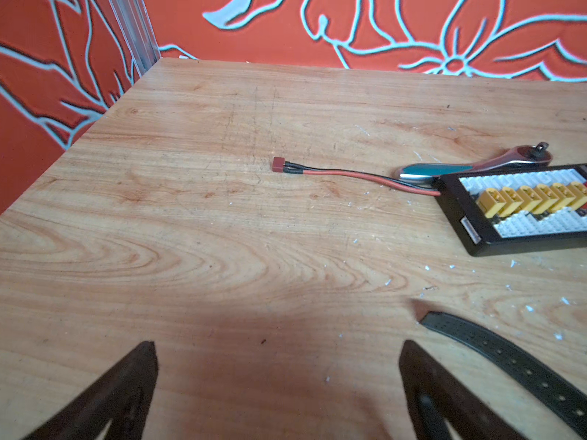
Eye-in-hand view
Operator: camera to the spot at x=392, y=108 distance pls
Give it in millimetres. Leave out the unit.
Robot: 323
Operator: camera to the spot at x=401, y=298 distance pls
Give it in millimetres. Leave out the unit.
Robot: 177
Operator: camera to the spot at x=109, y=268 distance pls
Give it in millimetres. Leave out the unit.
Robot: 179
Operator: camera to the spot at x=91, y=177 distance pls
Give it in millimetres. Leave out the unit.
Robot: 235
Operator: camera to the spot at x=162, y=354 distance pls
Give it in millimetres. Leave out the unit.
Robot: 149
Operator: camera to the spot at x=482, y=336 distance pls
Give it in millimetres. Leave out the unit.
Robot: 162
